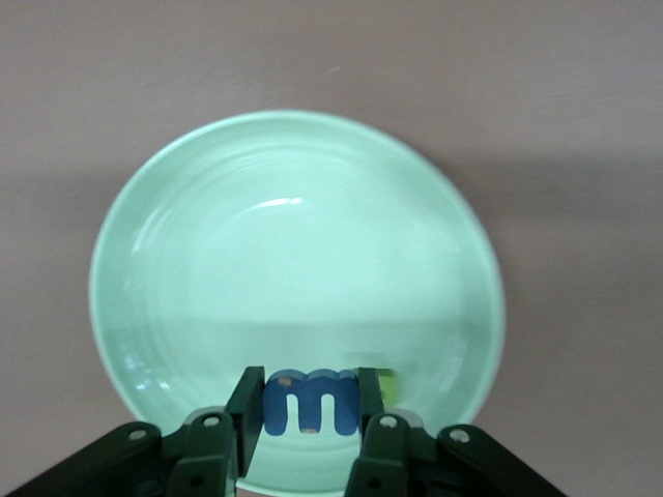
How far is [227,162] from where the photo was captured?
19.4 centimetres

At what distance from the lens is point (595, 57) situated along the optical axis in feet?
0.58

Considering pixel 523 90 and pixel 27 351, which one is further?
pixel 27 351

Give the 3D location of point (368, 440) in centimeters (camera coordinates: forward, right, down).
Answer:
(10.8, 0.9, 5.1)

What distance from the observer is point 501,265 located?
203 millimetres

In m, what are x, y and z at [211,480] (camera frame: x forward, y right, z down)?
(0.085, -0.026, 0.049)

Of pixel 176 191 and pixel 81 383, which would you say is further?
pixel 81 383

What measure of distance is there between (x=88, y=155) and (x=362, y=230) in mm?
151

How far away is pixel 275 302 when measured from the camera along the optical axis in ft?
0.70

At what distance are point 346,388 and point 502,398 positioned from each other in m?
0.12

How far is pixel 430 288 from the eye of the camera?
202 mm

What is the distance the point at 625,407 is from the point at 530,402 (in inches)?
1.93

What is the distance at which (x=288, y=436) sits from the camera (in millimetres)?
228

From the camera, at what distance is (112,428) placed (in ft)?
0.84

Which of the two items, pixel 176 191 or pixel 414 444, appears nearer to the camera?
pixel 414 444

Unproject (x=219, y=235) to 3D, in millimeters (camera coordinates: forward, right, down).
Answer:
(209, -60, -9)

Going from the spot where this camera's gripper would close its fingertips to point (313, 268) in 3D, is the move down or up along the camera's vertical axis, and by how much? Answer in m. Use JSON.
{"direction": "up", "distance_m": 0.054}

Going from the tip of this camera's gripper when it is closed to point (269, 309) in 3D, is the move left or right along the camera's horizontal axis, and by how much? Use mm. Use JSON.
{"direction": "left", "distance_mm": 25}

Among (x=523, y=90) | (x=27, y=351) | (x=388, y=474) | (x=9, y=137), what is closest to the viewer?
(x=388, y=474)

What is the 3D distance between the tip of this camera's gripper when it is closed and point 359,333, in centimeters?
5.8

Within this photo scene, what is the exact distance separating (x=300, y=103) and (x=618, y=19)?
0.472ft

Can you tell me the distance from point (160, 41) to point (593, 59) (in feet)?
0.66

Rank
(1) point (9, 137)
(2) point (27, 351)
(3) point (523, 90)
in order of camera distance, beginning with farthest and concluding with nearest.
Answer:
(2) point (27, 351) → (1) point (9, 137) → (3) point (523, 90)

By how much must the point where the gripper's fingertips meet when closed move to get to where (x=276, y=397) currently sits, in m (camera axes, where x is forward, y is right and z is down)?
(-0.020, -0.011, -0.010)

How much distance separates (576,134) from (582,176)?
0.066 feet

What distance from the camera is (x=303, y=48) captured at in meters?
0.19

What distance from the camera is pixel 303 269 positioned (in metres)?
0.21
